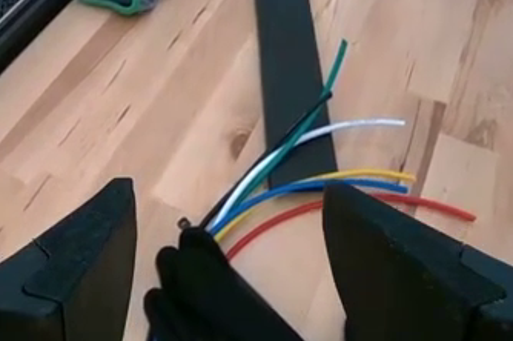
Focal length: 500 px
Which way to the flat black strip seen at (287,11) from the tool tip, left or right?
Right, that's it.
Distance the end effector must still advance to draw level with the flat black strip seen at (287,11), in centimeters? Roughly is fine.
39 cm or so.
